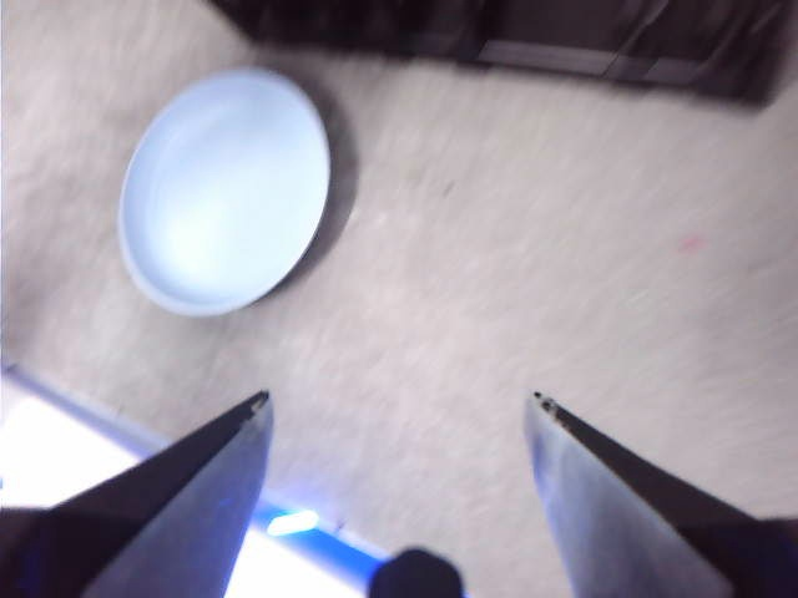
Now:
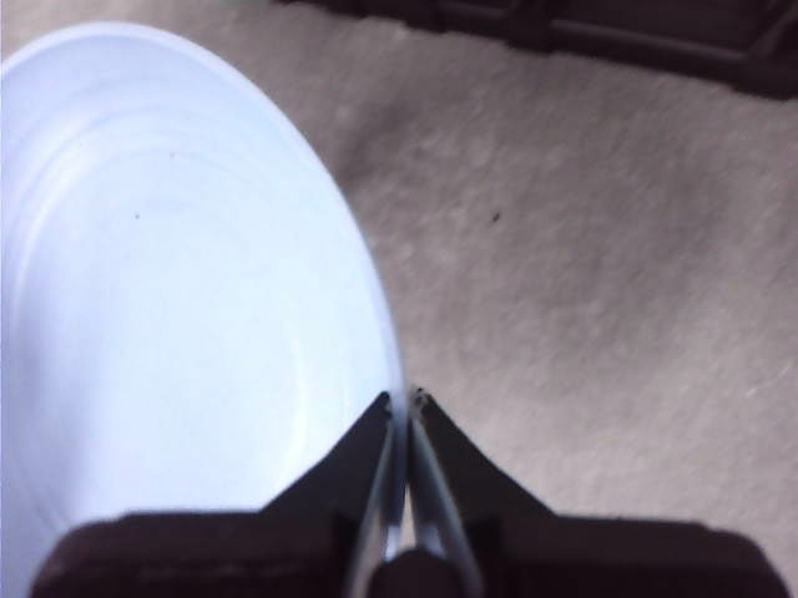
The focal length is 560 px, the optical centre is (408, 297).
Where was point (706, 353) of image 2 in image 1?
[603, 271]
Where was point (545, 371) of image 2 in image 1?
[488, 298]
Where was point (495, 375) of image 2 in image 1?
[451, 305]
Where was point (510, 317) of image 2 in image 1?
[461, 260]
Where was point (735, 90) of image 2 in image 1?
[610, 91]
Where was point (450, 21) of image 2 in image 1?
[413, 56]
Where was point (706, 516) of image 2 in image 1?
[611, 393]
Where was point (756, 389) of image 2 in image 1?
[639, 293]
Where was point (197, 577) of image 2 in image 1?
on the gripper
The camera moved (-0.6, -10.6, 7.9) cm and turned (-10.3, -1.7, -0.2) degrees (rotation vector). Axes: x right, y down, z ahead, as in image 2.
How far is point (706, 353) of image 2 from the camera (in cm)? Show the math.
In image 1: (603, 271)
Lens distortion: small
Without the rotation = (603, 271) rotated by (10.3, 1.7, 0.2) degrees = (627, 168)
Disparity in y = 168 - 353 = -185 px
Pixels from centre = 168 - 297 = -129 px
Depth = (focal length × move down - pixels from centre × move ahead) / disparity = (560 × (-10.6) - (-129) × 7.9) / (-185) = (-5936 - (-1019.1)) / (-185) = -4916.9 / (-185) = 26.6 cm
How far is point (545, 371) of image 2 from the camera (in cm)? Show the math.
In image 1: (488, 298)
Lens distortion: small
Without the rotation = (488, 298) rotated by (10.3, 1.7, 0.2) degrees = (507, 196)
Disparity in y = 196 - 371 = -175 px
Pixels from centre = 196 - 297 = -101 px
Depth = (focal length × move down - pixels from centre × move ahead) / disparity = (560 × (-10.6) - (-101) × 7.9) / (-175) = (-5936 - (-797.9)) / (-175) = -5138.1 / (-175) = 29.4 cm
